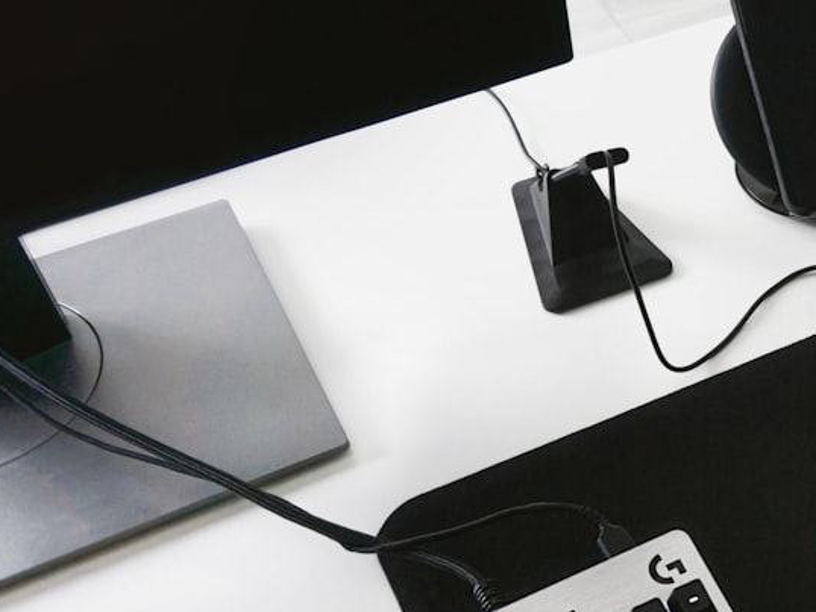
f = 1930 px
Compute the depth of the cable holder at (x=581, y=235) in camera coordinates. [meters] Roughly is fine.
Depth: 1.01 meters.

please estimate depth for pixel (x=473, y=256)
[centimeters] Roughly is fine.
Roughly 103 centimeters from the viewpoint.

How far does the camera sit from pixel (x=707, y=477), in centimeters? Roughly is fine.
93 centimeters.

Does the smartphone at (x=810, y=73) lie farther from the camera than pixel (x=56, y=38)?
yes

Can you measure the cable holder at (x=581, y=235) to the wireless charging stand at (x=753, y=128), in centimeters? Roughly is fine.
~11 centimeters

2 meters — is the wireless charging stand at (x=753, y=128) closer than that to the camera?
yes

